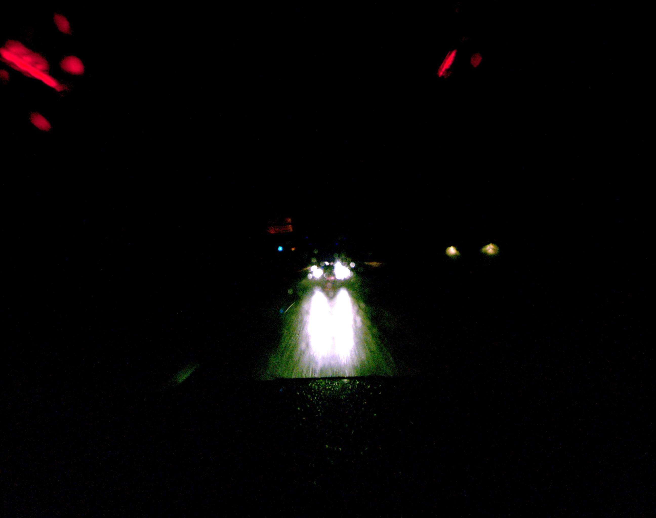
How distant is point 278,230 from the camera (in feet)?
55.0

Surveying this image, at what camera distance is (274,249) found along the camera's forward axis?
175 feet

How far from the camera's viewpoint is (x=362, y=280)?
17.9 meters

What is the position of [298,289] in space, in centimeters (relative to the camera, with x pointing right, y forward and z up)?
(-183, 1352, -163)

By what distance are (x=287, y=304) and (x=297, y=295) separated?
2311 millimetres

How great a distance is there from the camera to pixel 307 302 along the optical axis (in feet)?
29.7

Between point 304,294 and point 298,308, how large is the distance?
3.24 meters

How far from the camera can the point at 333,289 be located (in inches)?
507

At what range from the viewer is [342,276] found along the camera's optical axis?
14634mm

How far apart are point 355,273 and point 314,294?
15.7 meters

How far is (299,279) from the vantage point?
751 inches

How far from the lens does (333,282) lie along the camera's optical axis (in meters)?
16.5

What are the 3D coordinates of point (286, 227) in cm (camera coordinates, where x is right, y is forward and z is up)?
(-314, 1676, 247)

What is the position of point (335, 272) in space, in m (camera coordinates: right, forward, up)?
(0.36, 13.74, -0.65)

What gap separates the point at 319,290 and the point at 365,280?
568 cm

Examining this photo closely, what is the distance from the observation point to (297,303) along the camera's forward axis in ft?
29.5
